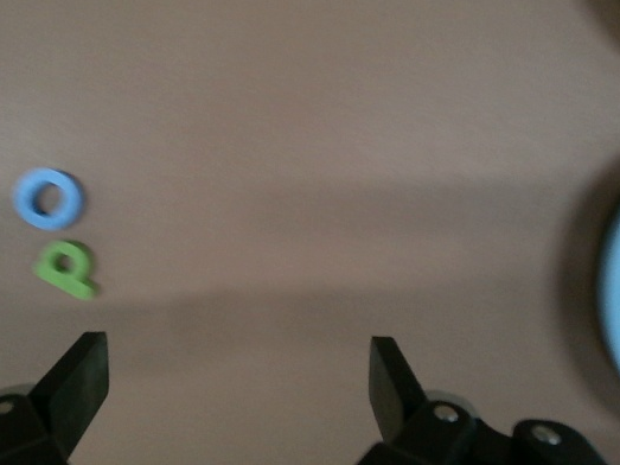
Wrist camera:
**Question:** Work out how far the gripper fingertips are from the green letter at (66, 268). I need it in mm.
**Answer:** About 134 mm

